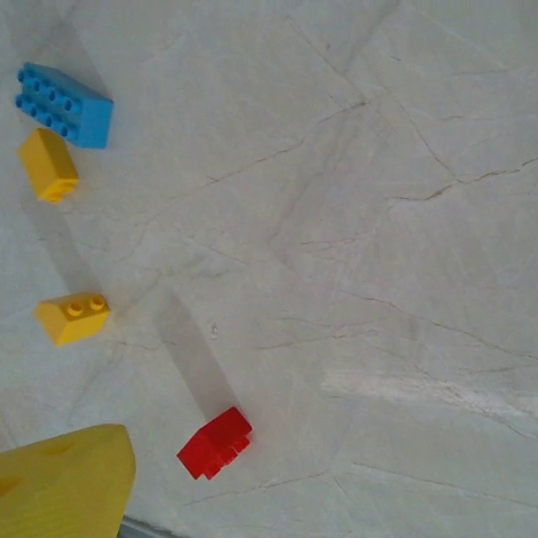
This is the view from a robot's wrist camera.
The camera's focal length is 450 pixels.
Operator: The blue lego at x=53, y=97 left of the gripper?
Robot: Yes.
Operator: Determine the axial distance between the fingertips and the blue lego at x=53, y=97. Tell me briefly.
Robot: About 22.7 cm, forward only.
Operator: The yellow lego at x=42, y=153 sideways from the fingers: how far? Answer in a sentence.
Robot: It's 19.5 cm to the left.
Operator: How far away along the pointing direction is the yellow lego at x=42, y=153 from the gripper fingertips? Answer in a sentence.
Robot: The yellow lego at x=42, y=153 is 23.6 cm ahead.
